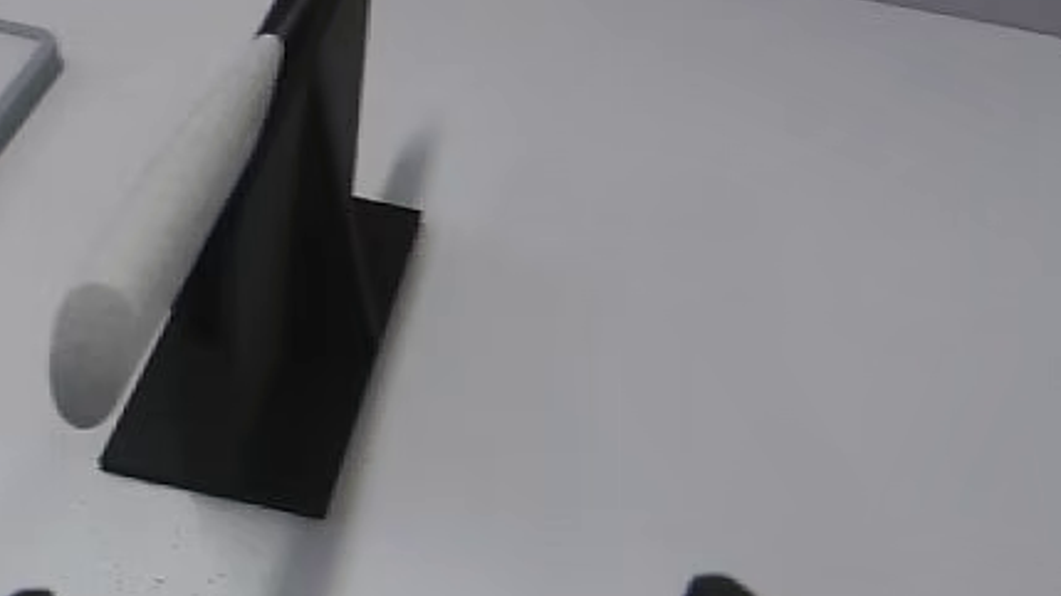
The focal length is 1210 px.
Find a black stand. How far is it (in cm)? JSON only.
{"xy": [246, 401], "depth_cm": 38.0}
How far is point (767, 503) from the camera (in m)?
0.427
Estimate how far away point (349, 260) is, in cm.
41.7
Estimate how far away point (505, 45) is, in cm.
59.0
